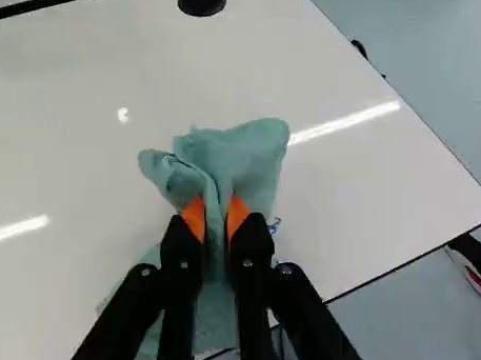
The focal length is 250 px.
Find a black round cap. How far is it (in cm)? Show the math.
Location: (200, 1)
Endpoints: (178, 2), (225, 2)
Span in pixels = 225 − 178 = 47 px
Actual span ≈ 8.7 cm
Depth = focal length × actual span / span in pixels = 250 × 8.7 / 47 = 46.3 cm
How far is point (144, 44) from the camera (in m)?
0.415
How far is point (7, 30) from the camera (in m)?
0.435
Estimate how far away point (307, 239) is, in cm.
27.0
